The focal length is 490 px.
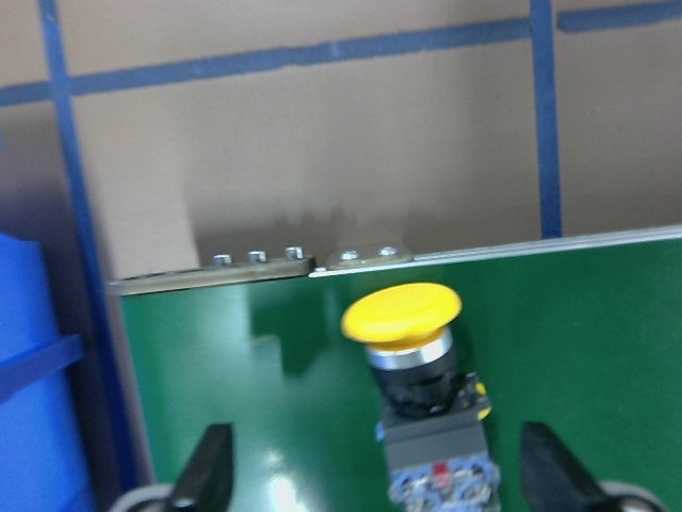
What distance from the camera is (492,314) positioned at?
0.603 ft

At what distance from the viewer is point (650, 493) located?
189 mm

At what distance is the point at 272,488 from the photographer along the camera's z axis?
0.200m

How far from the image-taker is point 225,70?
0.808 ft

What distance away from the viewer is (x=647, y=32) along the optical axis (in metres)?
0.231

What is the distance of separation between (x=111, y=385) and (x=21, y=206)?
107 millimetres

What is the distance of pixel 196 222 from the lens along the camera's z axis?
25.7cm

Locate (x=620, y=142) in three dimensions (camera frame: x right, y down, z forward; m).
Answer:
(0.133, -0.056, 0.238)

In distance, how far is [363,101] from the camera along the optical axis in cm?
24.4

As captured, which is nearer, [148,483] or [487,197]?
[487,197]

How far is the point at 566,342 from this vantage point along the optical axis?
184mm

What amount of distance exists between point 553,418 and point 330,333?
91 millimetres

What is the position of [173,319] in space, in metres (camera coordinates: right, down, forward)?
(-0.066, 0.024, 0.192)

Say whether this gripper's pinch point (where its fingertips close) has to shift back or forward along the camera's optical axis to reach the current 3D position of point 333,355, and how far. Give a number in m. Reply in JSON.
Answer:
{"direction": "forward", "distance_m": 0.030}

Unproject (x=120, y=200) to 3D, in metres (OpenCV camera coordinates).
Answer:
(-0.117, -0.030, 0.258)

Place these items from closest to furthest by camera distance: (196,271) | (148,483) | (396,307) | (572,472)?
1. (572,472)
2. (396,307)
3. (196,271)
4. (148,483)

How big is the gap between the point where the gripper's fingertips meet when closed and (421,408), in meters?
0.021

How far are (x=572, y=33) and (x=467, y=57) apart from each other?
5.0cm

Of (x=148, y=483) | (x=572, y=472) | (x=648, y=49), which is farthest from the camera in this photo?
(x=148, y=483)

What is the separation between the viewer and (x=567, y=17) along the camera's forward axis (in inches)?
9.14

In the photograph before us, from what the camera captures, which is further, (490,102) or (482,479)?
(490,102)

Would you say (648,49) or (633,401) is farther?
(648,49)

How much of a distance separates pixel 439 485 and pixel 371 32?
0.660 feet

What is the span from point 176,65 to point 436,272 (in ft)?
0.554

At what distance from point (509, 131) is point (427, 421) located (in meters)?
0.146

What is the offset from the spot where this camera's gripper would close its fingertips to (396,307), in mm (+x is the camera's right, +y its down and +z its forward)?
(6, -40, 13)

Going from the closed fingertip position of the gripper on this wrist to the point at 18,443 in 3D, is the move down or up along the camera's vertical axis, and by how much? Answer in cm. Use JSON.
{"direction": "down", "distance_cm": 2.8}
